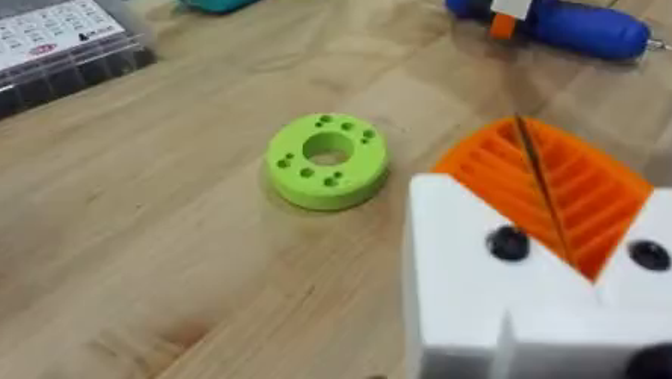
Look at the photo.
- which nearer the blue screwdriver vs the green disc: The green disc
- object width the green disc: 85 millimetres
